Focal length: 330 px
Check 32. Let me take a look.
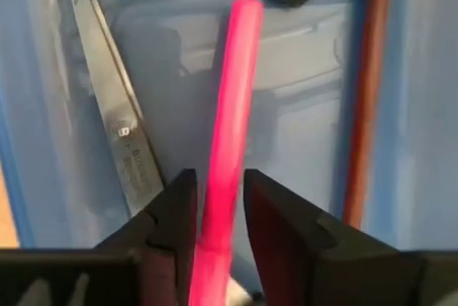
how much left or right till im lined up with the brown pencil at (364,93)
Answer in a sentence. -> I need to move sideways to line up with the brown pencil at (364,93), and the move is 5.0 cm right.
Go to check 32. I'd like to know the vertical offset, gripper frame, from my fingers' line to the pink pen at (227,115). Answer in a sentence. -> Looking through the wrist camera, the vertical separation between the gripper's forward line and the pink pen at (227,115) is 2.3 cm up.
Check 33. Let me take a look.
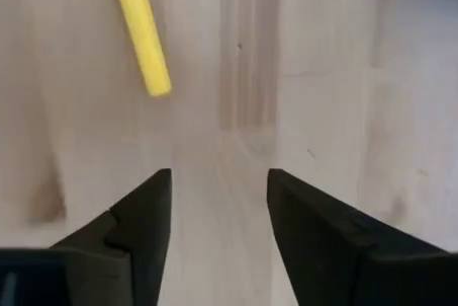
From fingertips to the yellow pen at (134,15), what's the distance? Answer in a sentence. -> The yellow pen at (134,15) is located 6.1 cm from the end effector's fingertips.
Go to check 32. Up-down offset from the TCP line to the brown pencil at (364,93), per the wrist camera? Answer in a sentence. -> To line the gripper up with the brown pencil at (364,93) in its own frame, it must move 2.6 cm up.
